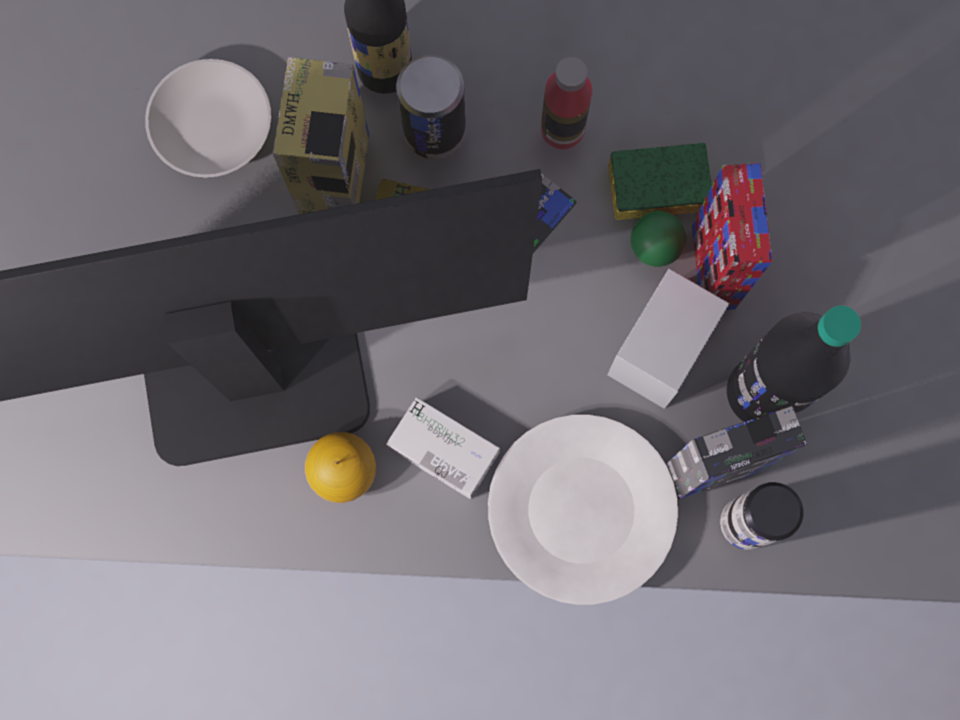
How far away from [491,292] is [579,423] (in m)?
0.183

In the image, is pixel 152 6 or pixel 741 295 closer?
pixel 741 295

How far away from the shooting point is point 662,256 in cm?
133.2

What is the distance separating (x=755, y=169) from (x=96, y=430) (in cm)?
69.9

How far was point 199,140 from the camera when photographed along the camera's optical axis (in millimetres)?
1401

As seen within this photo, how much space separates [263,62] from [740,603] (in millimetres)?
1221

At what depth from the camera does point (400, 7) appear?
1.276 meters

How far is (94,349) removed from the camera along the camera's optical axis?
3.762 feet

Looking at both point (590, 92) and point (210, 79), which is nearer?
point (590, 92)

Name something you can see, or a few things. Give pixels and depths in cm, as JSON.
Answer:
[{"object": "bottle", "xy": [566, 104], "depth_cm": 129.5}, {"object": "box", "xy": [735, 452], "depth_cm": 115.2}]

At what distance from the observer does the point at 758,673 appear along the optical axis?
2137 millimetres

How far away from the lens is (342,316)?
47.36 inches

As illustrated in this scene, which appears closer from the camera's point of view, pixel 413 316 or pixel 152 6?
pixel 413 316

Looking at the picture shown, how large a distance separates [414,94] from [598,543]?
0.477 meters

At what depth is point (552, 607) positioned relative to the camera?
2160mm

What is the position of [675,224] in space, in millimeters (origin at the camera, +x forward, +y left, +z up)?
(1332, -197, 136)

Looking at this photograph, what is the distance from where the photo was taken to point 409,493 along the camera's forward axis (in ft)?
4.359

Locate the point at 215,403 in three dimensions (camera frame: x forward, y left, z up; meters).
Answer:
(1.338, 0.267, -0.044)
